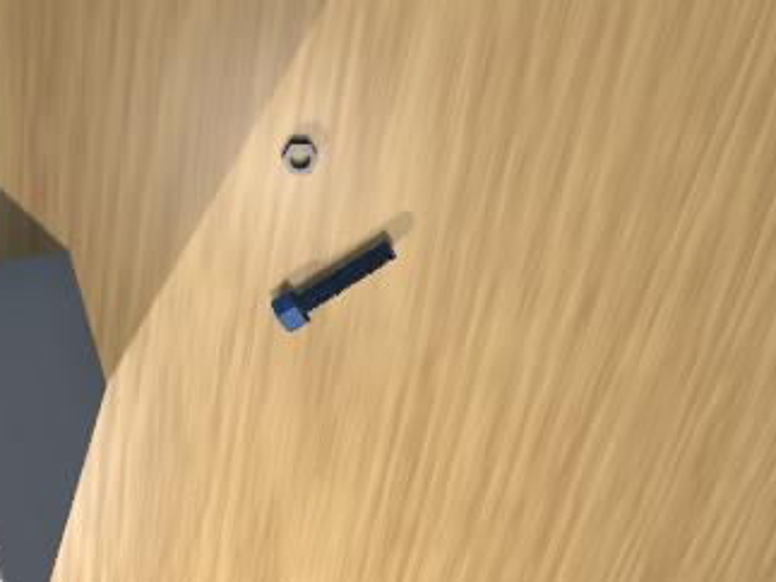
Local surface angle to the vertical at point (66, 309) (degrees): 0
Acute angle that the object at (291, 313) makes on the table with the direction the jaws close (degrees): 30
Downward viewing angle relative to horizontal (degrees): 63
